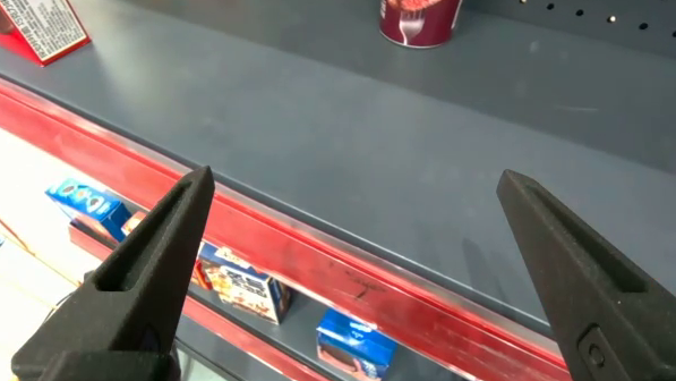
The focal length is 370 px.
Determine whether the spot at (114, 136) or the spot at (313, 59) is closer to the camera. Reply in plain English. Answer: In the comparison between the spot at (114, 136) and the spot at (313, 59), the closer to the camera is the spot at (114, 136).
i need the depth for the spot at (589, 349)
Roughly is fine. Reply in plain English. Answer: Seen from the camera, the spot at (589, 349) lies at a depth of 8 cm.
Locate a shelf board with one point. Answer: (425, 135)
